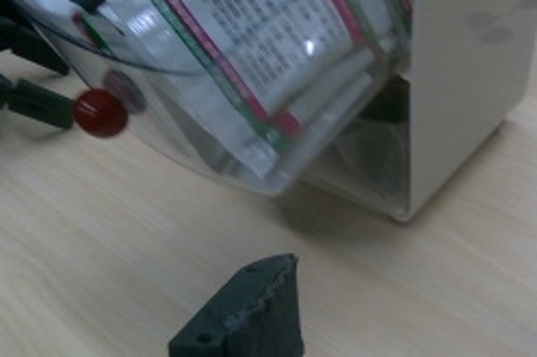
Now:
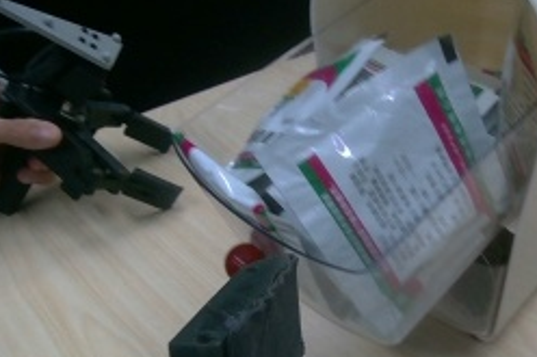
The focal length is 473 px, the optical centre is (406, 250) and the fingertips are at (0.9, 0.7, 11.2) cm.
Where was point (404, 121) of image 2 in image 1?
out of view
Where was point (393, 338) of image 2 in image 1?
[272, 186]
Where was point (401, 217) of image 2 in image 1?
[258, 33]
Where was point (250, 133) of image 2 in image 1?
out of view
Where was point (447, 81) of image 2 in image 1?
out of view
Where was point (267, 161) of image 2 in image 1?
out of view
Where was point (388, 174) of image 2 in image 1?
out of view
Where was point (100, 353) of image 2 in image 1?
out of view
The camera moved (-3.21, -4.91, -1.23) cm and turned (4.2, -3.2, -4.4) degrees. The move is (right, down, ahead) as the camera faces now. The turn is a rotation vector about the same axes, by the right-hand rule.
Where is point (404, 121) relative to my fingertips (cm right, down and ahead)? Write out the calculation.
Match in image 1: out of view, so can't triangulate
Depth by eye: about 16.5 cm
Right of the camera = (x - centre x) * depth / focal length = (404 - 406) * 16.5 / 473 = -0.1 cm
Down from the camera = (y - centre y) * depth / focal length = (121 - 250) * 16.5 / 473 = -4.5 cm
From the fingertips = (right, down, depth) - fingertips = (-0.1, -4.5, 16.5) - (0.9, 0.7, 11.2) = (-1.0, -5.2, 5.3) cm
Is that point where the fingertips would close? no
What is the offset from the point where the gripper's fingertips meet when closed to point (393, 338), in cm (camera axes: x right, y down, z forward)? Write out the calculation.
Match in image 1: (272, 186)
Lens distortion: small
Without the rotation = (272, 186) rotated by (-4.2, 3.2, 4.4) degrees = (305, 213)
Disparity in y = 213 - 338 = -125 px
Pixels from centre = 213 - 250 = -37 px
Depth = (focal length * move down - pixels from centre * move ahead) / disparity = (473 * (-4.91) - (-37) * (-1.23)) / (-125) = (-2322.43 - 45.51) / (-125) = -2367.94 / (-125) = 18.9 cm
Right of the camera = (x - centre x) * depth / focal length = (393 - 406) * 18.9 / 473 = -0.5 cm
Down from the camera = (y - centre y) * depth / focal length = (338 - 250) * 18.9 / 473 = 3.5 cm
From the fingertips = (right, down, depth) - fingertips = (-0.5, 3.5, 18.9) - (0.9, 0.7, 11.2) = (-1.4, 2.8, 7.7) cm
Is that point where the fingertips would close? no
